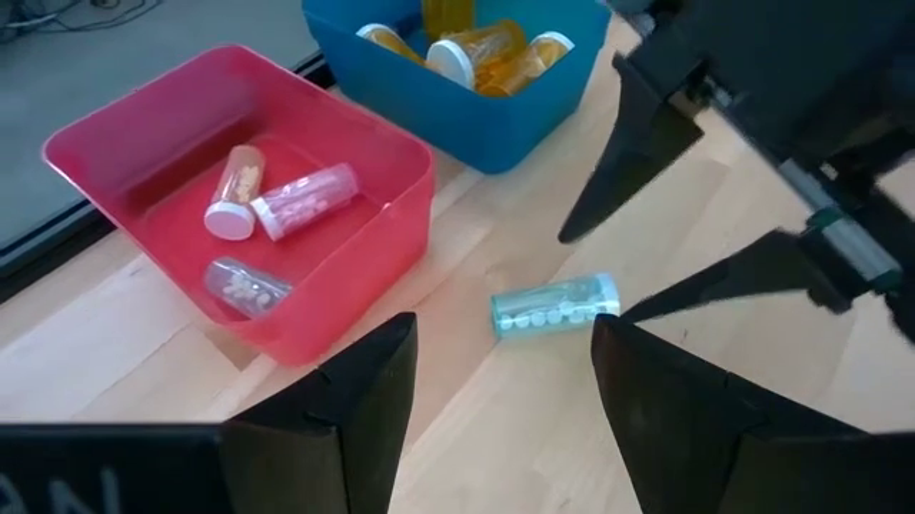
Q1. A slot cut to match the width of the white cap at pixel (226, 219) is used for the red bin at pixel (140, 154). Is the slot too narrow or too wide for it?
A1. Too narrow.

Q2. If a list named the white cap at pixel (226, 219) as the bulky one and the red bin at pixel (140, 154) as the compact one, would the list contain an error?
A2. Yes.

